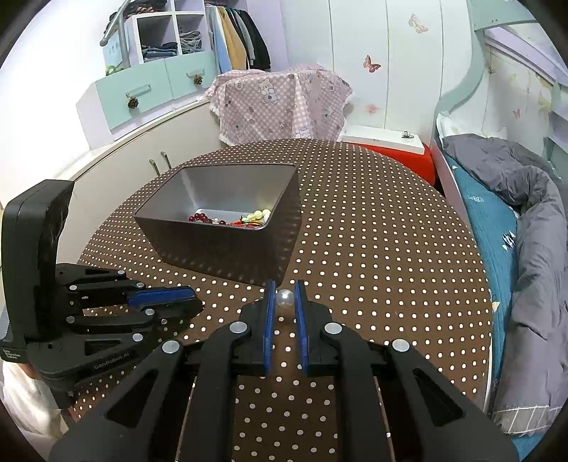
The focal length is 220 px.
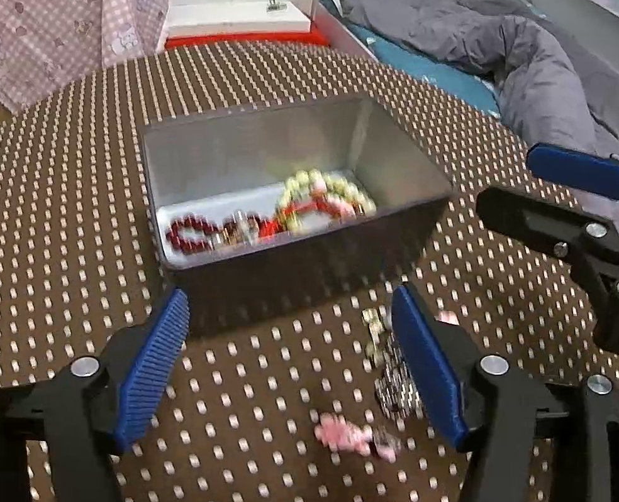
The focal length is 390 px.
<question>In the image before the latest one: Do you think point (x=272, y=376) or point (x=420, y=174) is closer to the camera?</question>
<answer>Point (x=272, y=376), it seems.</answer>
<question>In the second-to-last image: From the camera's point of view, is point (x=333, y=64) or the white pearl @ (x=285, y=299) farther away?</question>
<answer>Point (x=333, y=64).</answer>
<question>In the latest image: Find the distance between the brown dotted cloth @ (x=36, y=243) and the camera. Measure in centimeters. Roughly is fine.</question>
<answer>I'd estimate 20cm.</answer>
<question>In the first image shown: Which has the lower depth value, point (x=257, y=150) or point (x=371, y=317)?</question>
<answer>It's point (x=371, y=317).</answer>
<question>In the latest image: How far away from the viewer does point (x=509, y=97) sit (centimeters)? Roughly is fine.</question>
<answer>About 88cm from the camera.</answer>
